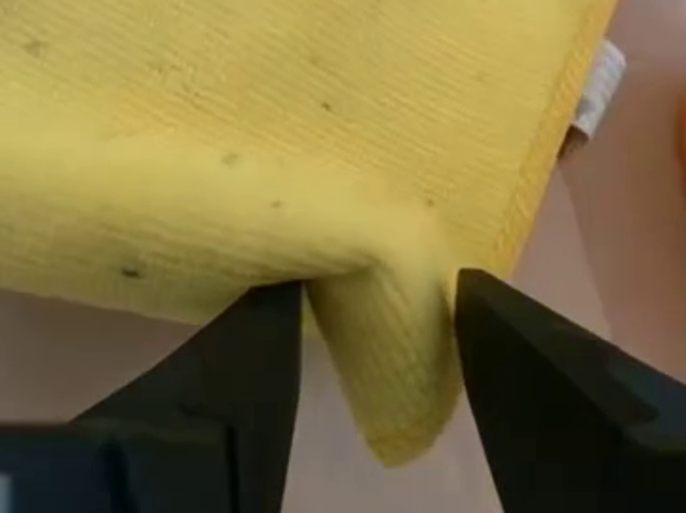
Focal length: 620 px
> Is a left pan the correct fix for the white tag at <595, 92> being off-centre? Return JSON.
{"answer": "no"}
> Does the left side of the frame lie nearer to the white tag at <595, 92> than the right side does? Return JSON.
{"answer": "no"}
